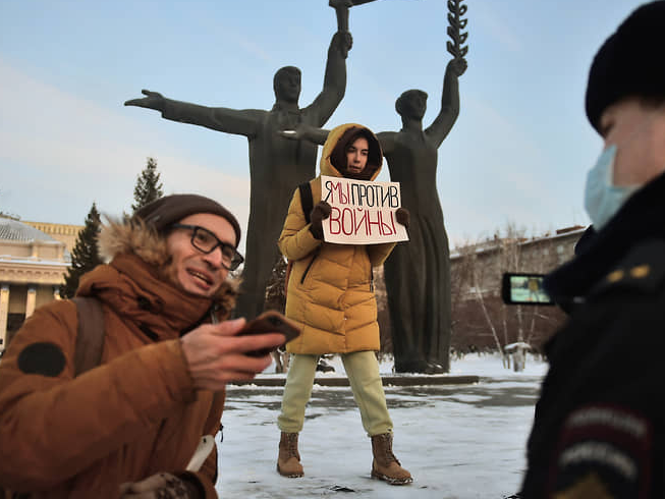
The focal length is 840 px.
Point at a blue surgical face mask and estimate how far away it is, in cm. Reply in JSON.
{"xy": [605, 189], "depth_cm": 106.3}
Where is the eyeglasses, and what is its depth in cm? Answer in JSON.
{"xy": [212, 243], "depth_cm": 158.5}
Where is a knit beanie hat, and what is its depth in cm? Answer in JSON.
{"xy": [182, 210], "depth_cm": 157.2}
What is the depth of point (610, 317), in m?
0.87
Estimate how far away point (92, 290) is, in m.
1.46
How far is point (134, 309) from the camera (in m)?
1.46
